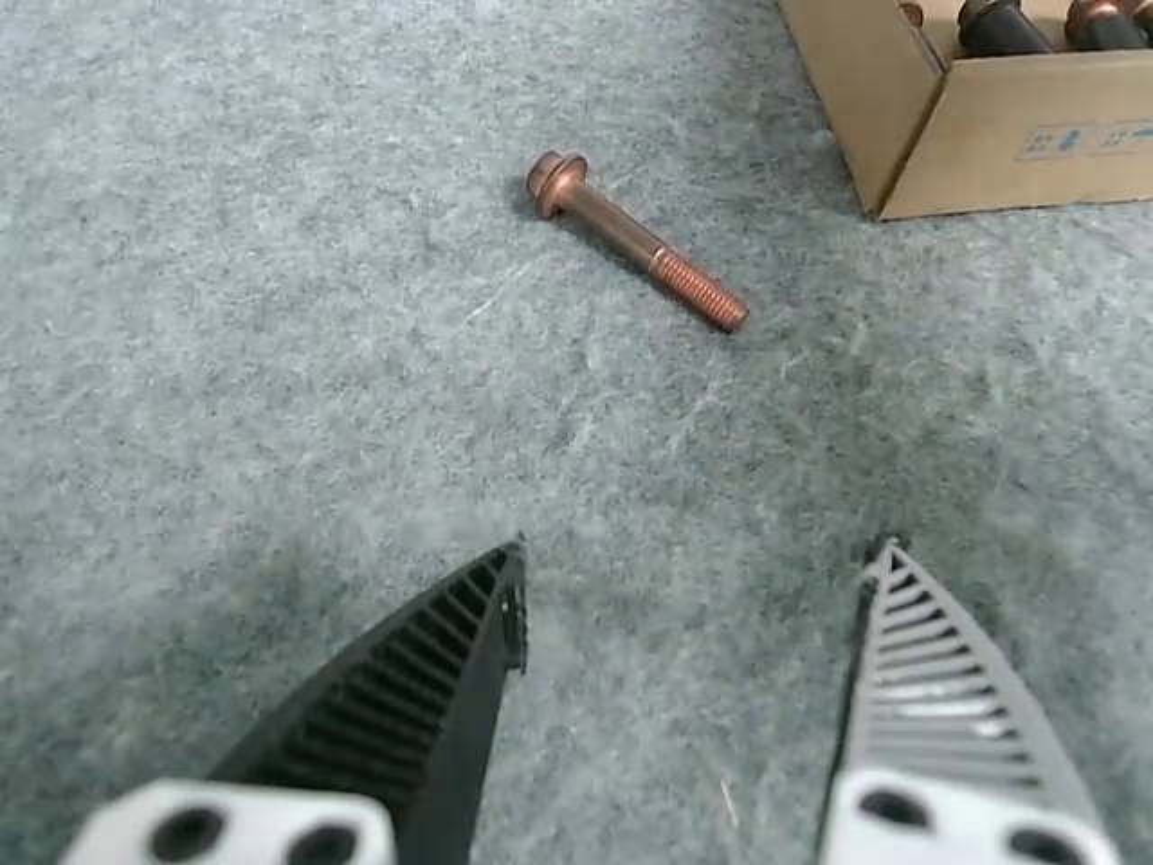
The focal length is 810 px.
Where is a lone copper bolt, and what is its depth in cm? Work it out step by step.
Position in the image: (631, 240)
Edge pixels: (535, 162), (719, 329)
Size in pixels = √((719 − 535)² + (329 − 162)²) = 248 px
Real size ≈ 7.3 cm
Distance = focal length × real size ÷ size in pixels = 810 × 7.3 ÷ 248 = 23.8 cm
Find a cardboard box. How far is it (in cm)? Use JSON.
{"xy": [955, 127], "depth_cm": 21.7}
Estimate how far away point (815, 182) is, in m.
0.256
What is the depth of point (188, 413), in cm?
21.1
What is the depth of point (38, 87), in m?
0.275
